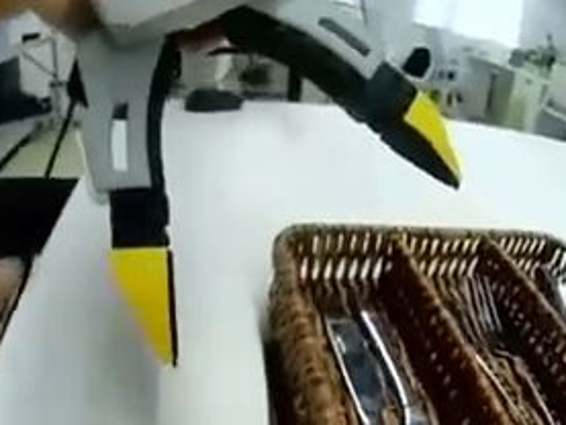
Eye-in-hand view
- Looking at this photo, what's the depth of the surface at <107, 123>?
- 5.7 inches, roughly.
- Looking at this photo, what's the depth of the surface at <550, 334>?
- 9.2 inches, roughly.
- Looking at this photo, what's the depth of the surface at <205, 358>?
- 9.6 inches, roughly.
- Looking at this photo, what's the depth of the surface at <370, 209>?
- 17.8 inches, roughly.
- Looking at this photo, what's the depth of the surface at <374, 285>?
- 11.5 inches, roughly.
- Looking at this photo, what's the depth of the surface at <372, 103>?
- 7.0 inches, roughly.
